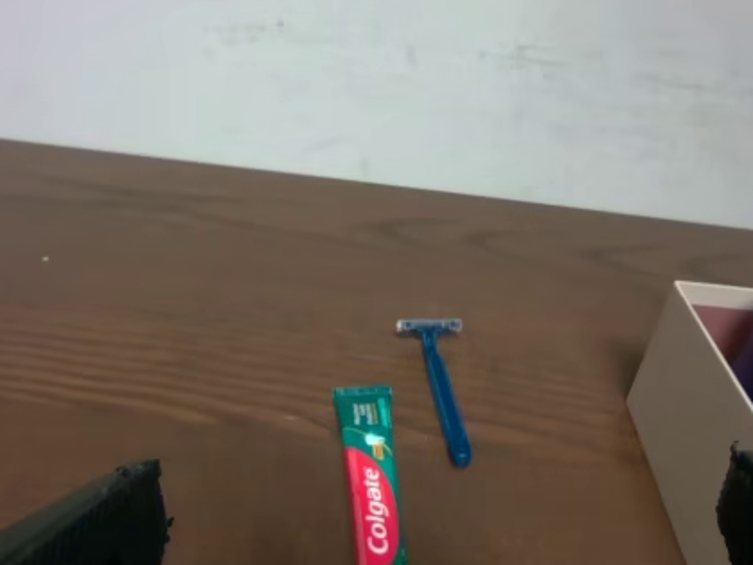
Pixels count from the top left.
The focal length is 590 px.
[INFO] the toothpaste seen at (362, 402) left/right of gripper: Left
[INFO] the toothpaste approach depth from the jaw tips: 8 inches
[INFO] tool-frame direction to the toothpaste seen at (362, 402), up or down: Down
